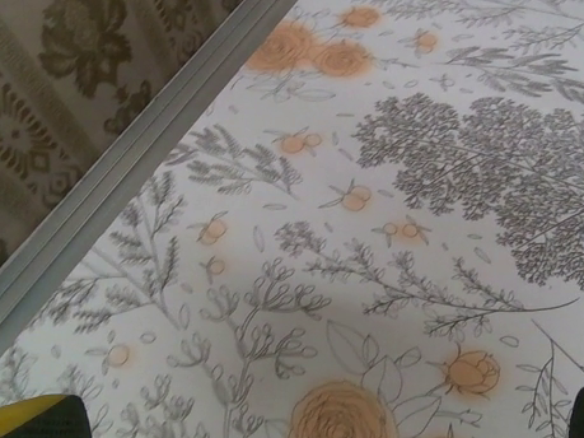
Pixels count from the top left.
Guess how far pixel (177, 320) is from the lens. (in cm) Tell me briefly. Measured from the camera, pixel (177, 320) is 21.5 centimeters away.
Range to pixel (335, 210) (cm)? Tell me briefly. The distance from the camera to pixel (335, 210) is 23.4 centimeters.
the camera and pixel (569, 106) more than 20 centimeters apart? Yes.
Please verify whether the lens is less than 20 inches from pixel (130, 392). Yes.
